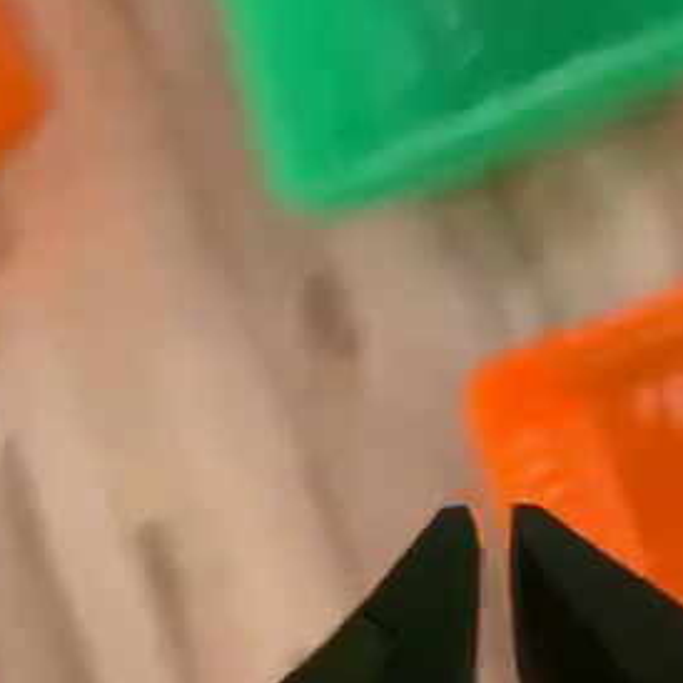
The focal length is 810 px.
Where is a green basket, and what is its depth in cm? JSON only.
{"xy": [434, 61], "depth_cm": 25.2}
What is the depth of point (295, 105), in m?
0.20
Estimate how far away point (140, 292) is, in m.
0.30
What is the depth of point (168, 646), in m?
0.30
